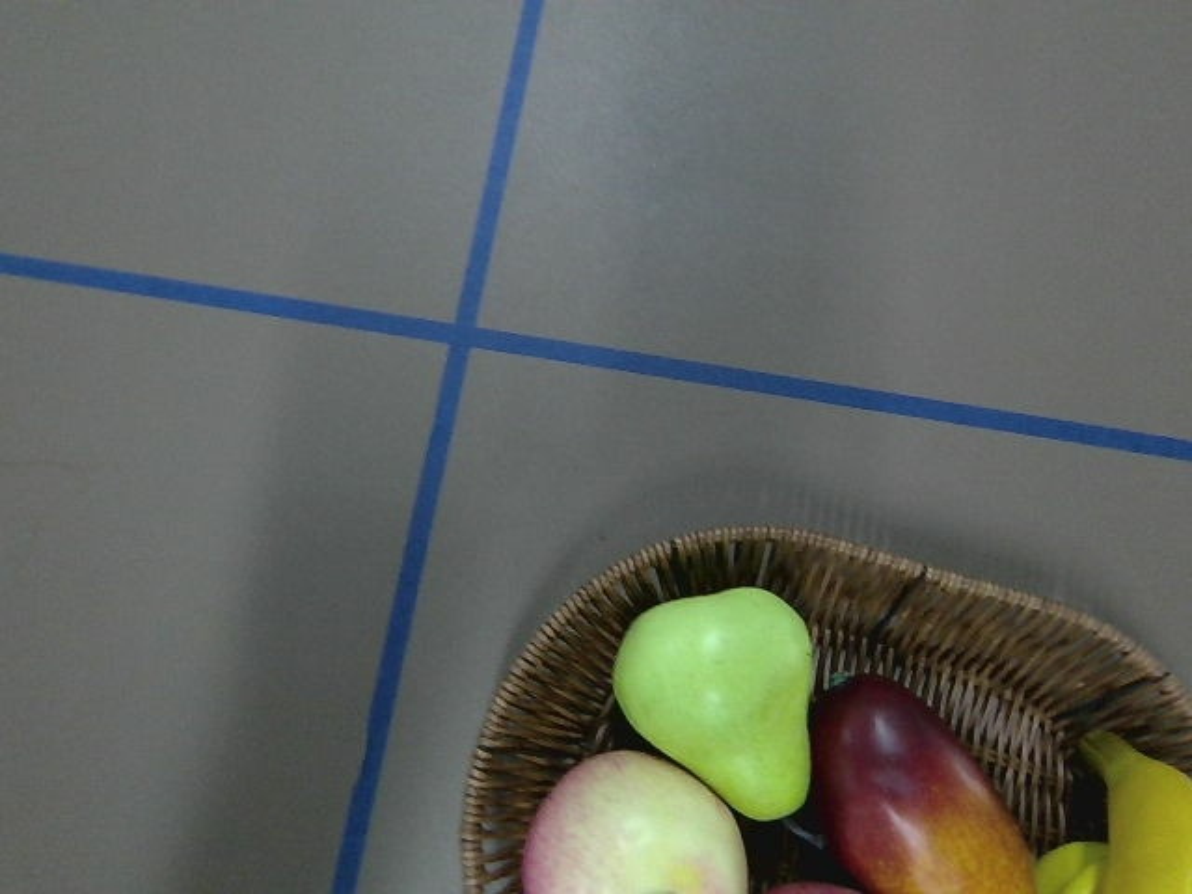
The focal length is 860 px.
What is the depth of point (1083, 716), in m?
0.364
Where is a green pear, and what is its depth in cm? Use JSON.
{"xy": [725, 695], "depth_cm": 30.8}
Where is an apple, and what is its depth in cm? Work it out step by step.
Position in the image: (624, 827)
Edges: (531, 822), (734, 822)
Size in pixels = 734 - 531 = 203 px
Physical size ≈ 7.4 cm
Depth = focal length × physical size / size in pixels = 860 × 7.4 / 203 = 31.3 cm
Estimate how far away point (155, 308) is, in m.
0.402
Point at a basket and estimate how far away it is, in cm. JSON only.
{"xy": [615, 617], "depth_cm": 35.8}
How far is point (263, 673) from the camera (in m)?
0.377
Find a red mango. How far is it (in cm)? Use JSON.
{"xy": [913, 792], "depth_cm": 31.4}
